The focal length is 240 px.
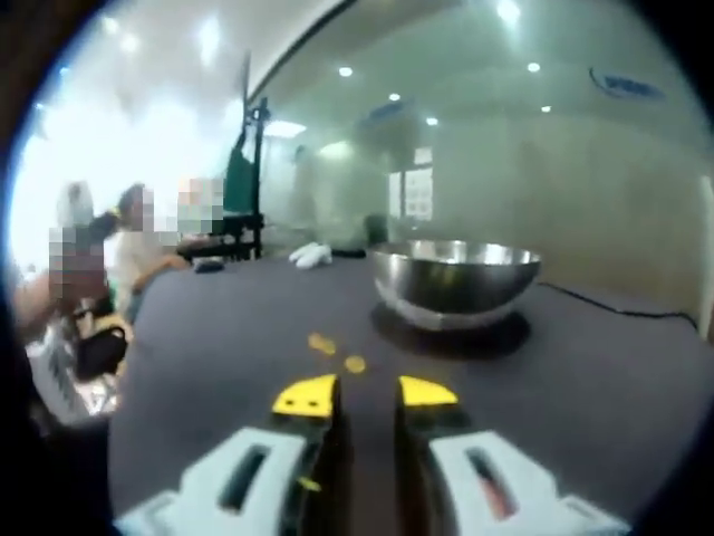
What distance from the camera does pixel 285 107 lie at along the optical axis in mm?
1249

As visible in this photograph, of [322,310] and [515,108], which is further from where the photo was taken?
[515,108]

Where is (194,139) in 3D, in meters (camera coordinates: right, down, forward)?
(-2.060, -1.566, 1.894)

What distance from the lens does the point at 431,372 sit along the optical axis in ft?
0.58

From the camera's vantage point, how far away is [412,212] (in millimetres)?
729

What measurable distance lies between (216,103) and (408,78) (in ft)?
9.01

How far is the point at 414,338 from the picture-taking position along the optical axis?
9.42 inches

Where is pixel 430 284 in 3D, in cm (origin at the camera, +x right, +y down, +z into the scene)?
(5.1, 1.1, 18.4)

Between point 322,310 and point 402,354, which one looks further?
point 322,310

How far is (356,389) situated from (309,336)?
102 mm

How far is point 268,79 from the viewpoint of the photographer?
1.48 m

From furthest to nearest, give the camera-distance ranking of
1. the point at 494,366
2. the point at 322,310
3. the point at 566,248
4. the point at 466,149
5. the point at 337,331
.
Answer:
1. the point at 466,149
2. the point at 566,248
3. the point at 322,310
4. the point at 337,331
5. the point at 494,366

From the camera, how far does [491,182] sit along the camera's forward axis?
52.7 centimetres

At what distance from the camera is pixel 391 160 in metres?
0.75

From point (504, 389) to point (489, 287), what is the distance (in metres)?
0.08

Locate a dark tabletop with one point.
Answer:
(625,391)

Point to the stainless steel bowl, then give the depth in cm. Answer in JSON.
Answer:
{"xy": [455, 280], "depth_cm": 17.2}

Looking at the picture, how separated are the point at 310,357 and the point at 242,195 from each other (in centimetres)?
88.3

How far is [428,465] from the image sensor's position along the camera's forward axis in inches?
1.86
